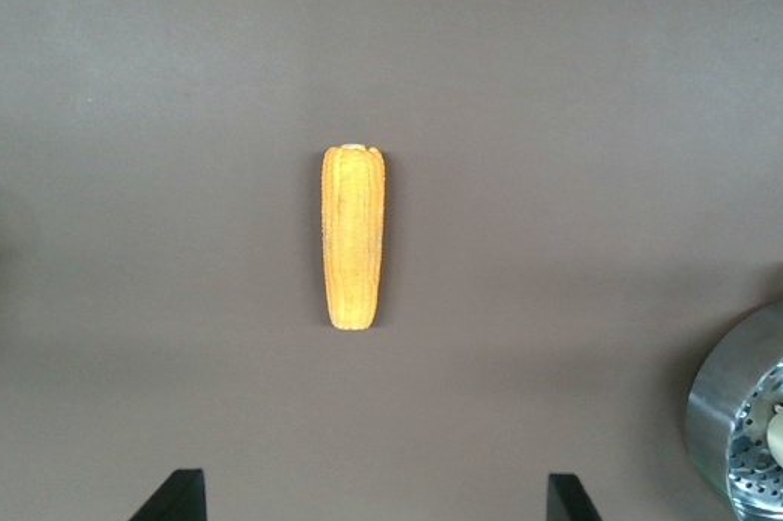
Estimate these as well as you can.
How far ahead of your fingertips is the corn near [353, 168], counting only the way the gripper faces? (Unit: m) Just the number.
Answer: 0.311
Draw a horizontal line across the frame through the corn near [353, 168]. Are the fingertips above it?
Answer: no
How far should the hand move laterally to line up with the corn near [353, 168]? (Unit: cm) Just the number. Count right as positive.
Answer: -3.9
